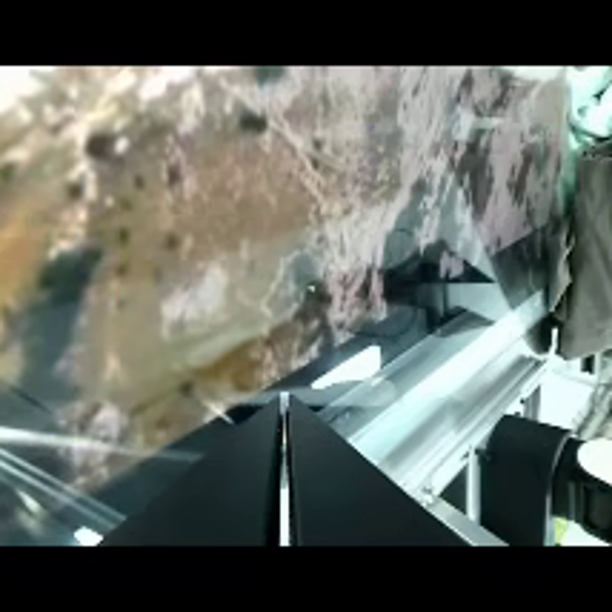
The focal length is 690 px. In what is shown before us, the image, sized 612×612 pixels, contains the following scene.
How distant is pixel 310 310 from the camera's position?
46.7 centimetres

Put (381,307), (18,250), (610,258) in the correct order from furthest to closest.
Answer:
1. (610,258)
2. (381,307)
3. (18,250)

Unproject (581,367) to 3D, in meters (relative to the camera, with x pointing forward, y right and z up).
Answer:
(1.087, 0.431, -0.096)

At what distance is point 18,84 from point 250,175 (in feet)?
0.48

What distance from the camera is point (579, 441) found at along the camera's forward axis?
2.352ft

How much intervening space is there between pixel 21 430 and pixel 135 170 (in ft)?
0.43

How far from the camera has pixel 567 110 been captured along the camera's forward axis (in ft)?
2.61

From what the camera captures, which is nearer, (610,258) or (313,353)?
(313,353)

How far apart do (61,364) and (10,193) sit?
82 millimetres

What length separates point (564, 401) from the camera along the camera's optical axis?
1.03 metres

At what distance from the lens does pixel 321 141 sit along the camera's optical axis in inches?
17.24

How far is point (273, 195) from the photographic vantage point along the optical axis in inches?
16.15

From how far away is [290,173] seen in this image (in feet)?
1.37

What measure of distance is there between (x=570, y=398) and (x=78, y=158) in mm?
932

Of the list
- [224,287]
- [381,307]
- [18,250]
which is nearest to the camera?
[18,250]

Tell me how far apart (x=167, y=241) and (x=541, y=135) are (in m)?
0.54

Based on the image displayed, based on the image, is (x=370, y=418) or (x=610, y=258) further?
(x=610, y=258)

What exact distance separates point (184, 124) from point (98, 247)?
0.255 feet

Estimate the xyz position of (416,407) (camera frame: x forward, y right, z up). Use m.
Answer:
(0.625, 0.100, -0.092)

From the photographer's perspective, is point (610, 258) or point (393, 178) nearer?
point (393, 178)

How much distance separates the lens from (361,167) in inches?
18.98

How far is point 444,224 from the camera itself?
609 mm

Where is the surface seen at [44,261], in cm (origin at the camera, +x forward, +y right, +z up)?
(29.3, -11.3, 1.9)
